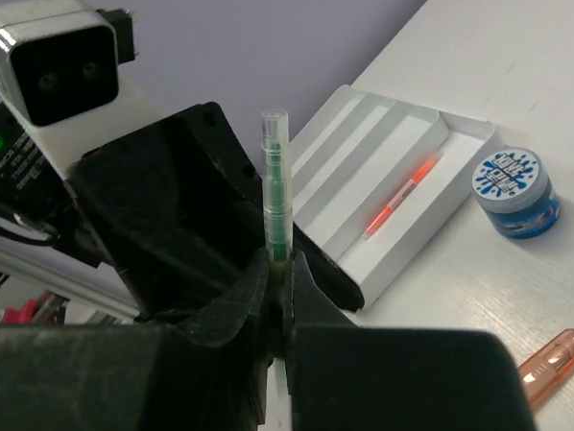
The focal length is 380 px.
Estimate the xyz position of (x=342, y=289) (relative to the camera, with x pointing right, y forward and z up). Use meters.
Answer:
(0.024, 0.162, -0.032)

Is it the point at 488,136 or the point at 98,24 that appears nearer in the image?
the point at 98,24

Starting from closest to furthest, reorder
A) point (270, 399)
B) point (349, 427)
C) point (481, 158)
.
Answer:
point (349, 427)
point (270, 399)
point (481, 158)

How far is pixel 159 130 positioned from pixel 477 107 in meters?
0.462

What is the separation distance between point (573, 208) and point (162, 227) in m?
0.381

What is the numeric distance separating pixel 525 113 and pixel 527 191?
0.580 feet

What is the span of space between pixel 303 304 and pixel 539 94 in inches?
19.47

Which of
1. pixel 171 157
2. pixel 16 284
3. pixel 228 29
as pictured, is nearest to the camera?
pixel 171 157

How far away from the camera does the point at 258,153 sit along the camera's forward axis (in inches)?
30.63

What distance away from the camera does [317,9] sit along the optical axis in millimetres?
703

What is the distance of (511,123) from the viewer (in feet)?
1.474

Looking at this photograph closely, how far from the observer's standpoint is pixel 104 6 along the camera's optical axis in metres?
0.575

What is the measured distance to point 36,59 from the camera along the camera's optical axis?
0.142 m

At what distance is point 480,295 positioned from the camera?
0.368m

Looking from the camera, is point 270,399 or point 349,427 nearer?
point 349,427

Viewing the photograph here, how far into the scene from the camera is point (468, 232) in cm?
41.1

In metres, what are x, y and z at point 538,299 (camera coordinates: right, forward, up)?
(0.227, 0.333, -0.075)

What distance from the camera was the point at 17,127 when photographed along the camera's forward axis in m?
0.200

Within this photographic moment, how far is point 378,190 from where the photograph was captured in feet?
1.618

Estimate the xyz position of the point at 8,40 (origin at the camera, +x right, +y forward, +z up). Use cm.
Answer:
(-10.0, 13.5, 6.3)

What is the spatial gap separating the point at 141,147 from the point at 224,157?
0.037 meters

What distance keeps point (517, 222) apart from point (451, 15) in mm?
470

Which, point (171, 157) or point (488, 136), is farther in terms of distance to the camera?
point (488, 136)
